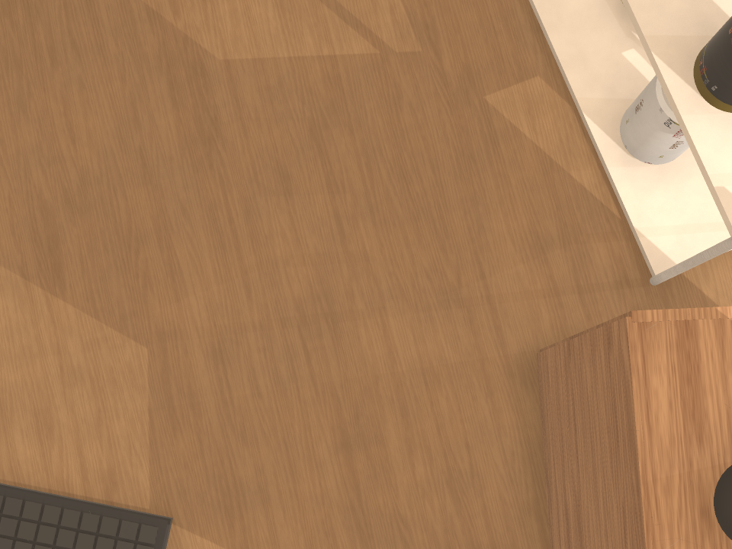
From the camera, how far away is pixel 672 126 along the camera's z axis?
887mm

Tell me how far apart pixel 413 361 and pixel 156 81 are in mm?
394

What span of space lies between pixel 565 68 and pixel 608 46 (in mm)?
51

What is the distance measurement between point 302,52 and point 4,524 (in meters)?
0.555

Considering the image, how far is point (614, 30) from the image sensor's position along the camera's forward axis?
1.024m

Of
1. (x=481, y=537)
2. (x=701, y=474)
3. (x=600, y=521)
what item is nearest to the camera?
(x=701, y=474)

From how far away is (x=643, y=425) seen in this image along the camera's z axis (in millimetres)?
637

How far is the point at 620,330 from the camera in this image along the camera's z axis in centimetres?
66.4

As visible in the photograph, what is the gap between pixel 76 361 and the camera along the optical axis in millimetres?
982

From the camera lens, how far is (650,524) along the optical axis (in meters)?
0.628

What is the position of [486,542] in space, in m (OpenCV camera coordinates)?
(0.117, 0.260, 0.956)

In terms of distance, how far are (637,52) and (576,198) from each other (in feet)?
0.545

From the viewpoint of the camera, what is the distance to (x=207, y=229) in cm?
100.2

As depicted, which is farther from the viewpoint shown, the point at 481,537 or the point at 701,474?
the point at 481,537

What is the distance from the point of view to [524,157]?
3.328ft

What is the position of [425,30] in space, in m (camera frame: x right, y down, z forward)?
(0.062, -0.257, 1.035)

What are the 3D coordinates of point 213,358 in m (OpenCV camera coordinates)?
(-0.152, 0.084, 0.982)

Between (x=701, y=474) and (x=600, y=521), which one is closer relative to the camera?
(x=701, y=474)

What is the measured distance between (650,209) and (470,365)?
9.54 inches

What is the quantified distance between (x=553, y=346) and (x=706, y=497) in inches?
11.73

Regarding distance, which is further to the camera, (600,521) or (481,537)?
(481,537)

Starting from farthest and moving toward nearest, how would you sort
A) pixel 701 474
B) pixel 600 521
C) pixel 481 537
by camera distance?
pixel 481 537
pixel 600 521
pixel 701 474

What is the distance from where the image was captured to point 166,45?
3.384 ft
